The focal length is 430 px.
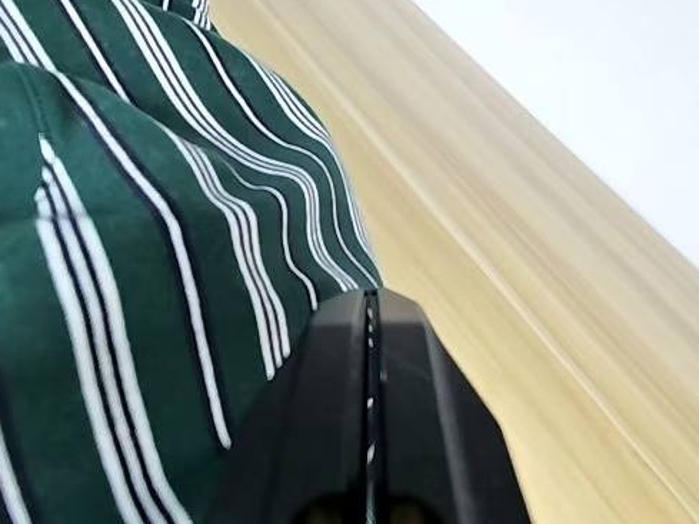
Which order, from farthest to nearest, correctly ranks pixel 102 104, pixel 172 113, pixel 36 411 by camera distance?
1. pixel 172 113
2. pixel 102 104
3. pixel 36 411

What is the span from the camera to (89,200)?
0.107 meters

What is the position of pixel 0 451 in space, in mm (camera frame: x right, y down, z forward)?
(-72, 39, 85)

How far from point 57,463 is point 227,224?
0.237ft

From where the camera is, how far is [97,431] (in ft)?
0.320

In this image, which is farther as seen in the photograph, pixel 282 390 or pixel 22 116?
pixel 22 116

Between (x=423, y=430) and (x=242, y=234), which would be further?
(x=242, y=234)

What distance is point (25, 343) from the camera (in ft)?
0.295

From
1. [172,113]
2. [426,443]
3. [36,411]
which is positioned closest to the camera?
[426,443]

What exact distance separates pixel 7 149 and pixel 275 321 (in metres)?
0.084

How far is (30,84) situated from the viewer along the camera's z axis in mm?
115

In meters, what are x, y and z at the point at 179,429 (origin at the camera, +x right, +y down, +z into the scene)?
(-0.044, 0.043, 0.109)

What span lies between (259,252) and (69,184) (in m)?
0.055

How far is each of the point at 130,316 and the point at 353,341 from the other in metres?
0.063

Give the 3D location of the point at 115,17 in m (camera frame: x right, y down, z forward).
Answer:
(-0.088, -0.092, 0.162)

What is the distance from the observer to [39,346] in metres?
0.091

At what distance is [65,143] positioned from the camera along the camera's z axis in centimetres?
11.3

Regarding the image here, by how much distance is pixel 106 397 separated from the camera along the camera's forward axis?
9.9 centimetres

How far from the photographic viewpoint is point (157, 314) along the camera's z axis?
11.0cm

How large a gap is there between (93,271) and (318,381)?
6.7cm

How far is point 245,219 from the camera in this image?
13.7cm

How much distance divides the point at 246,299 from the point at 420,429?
0.271ft

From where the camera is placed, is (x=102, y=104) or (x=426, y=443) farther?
(x=102, y=104)
